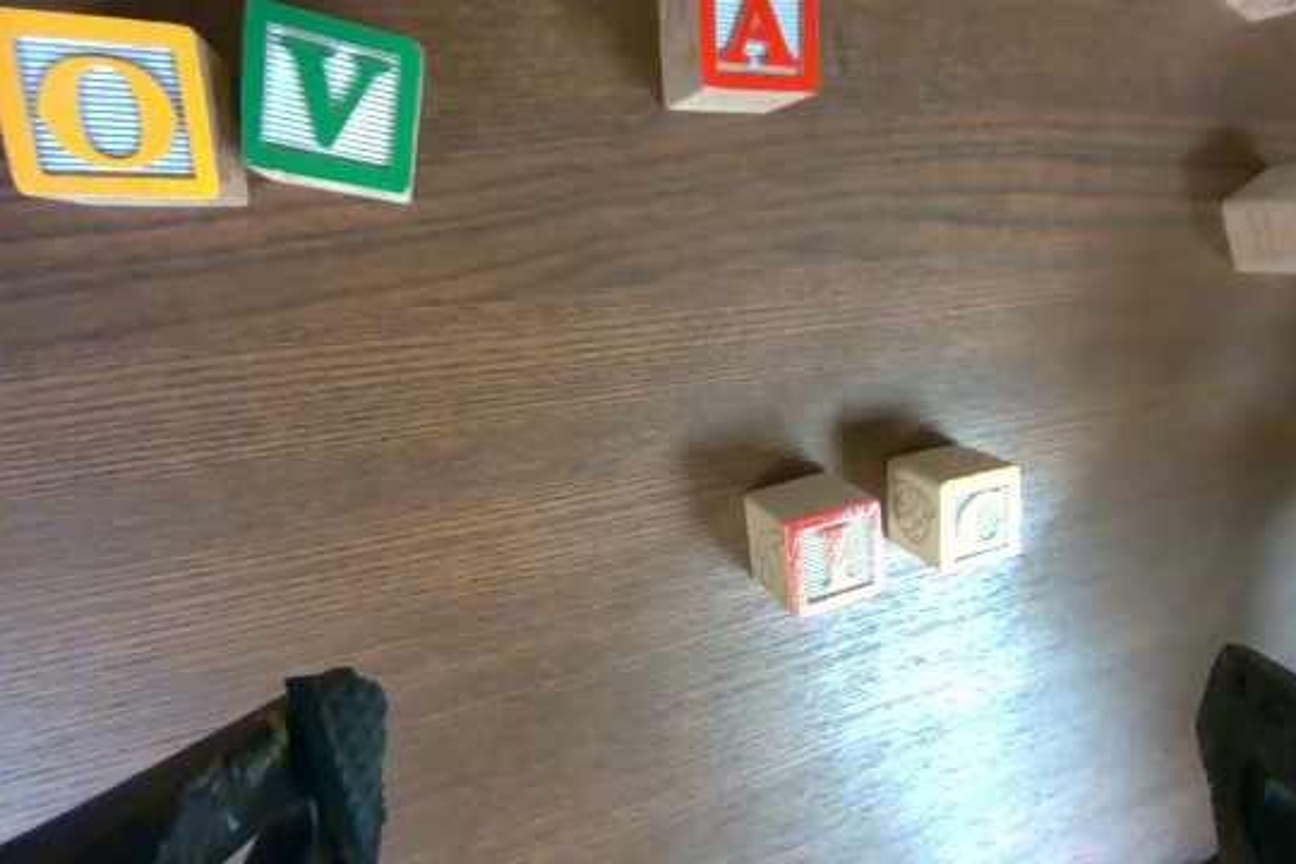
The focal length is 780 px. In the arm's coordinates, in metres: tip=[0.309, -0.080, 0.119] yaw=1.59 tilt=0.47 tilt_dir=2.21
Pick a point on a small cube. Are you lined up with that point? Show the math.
Small cube: pixel (810, 517)
Where the gripper would land: (577, 469)
Gap right in the picture ≈ 0.058 m
Gap up in the picture ≈ -0.012 m
Picture right, in the arm's axes = (cos(yaw), sin(yaw)) = (cos(1.59), sin(1.59)) = (-0.019, 1.000)
Picture up, in the arm's axes = (-sin(yaw), cos(yaw)) = (-1.000, -0.019)
Move = gap right × picture right + gap up × picture up = 0.058 × (-0.019, 1.000) + (-0.012) × (-1.000, -0.019) = (0.011, 0.058) m
Goal = tip + move = (0.309, -0.080) + (0.011, 0.058) = (0.320, -0.022) m
Distance to move = √(0.011² + 0.058²) = 0.059 m
Lined up (within 0.02 m)? 0.059 ≥ 0.02, so no
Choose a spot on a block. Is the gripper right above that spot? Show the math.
Block: pixel (330, 70)
Where the gripper would land: (577, 469)
Gap right in the picture ≈ -0.050 m
Gap up in the picture ≈ 0.090 m
Picture right, in the arm's axes = (cos(yaw), sin(yaw)) = (cos(1.59), sin(1.59)) = (-0.019, 1.000)
Picture up, in the arm's axes = (-sin(yaw), cos(yaw)) = (-1.000, -0.019)
Move = gap right × picture right + gap up × picture up = -0.050 × (-0.019, 1.000) + 0.090 × (-1.000, -0.019) = (-0.089, -0.052) m
Goal = tip + move = (0.309, -0.080) + (-0.089, -0.052) = (0.220, -0.132) m
Distance to move = √((-0.089)² + (-0.052)²) = 0.103 m
Lined up (within 0.02 m)? 0.103 ≥ 0.02, so no
